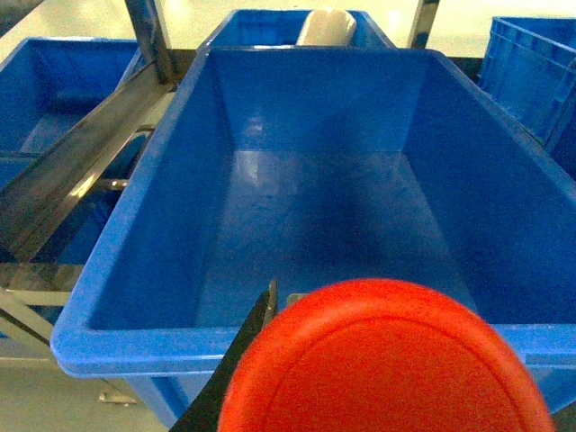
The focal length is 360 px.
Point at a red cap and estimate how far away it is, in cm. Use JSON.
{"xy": [369, 355], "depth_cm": 6.2}
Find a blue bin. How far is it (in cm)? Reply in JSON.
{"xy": [310, 168], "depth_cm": 60.4}
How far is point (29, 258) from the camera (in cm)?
46.0
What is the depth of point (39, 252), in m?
0.478
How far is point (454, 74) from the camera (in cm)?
47.1
